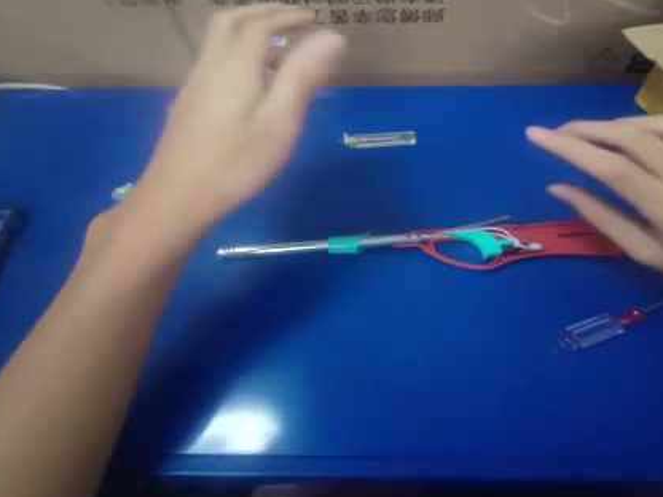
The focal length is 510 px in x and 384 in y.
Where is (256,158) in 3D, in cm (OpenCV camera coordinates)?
(-3.4, -5.5, 23.0)

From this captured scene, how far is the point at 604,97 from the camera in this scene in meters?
0.431

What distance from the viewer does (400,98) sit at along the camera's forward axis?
0.443 m

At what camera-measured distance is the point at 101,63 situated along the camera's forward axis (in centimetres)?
47.1

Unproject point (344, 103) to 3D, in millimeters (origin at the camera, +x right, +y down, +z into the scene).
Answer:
(11, -176, 442)

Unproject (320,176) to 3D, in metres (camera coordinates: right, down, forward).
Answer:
(-0.008, -0.077, 0.401)

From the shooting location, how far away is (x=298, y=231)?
379 mm

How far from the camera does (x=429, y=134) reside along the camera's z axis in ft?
1.352

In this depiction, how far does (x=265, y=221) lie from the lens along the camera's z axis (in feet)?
1.259

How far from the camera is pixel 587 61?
416 mm

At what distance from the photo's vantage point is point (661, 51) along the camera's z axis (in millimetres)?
318

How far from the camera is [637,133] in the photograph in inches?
8.78
